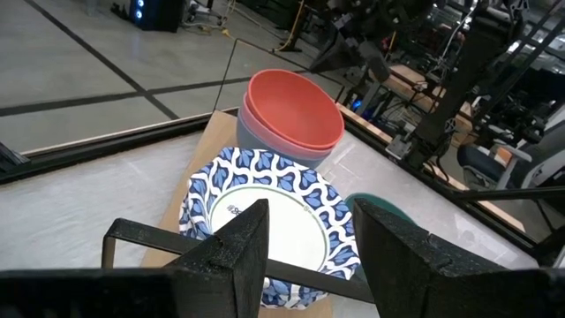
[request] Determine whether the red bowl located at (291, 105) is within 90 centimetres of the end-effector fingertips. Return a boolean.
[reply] true
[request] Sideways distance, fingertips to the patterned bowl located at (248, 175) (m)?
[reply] left: 0.056 metres
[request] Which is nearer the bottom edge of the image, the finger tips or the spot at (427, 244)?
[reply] the spot at (427, 244)
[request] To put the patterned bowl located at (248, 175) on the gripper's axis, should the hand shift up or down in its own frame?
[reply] down
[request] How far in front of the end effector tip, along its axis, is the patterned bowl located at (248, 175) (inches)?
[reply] 8.9 inches
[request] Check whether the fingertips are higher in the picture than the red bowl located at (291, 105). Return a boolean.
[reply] false
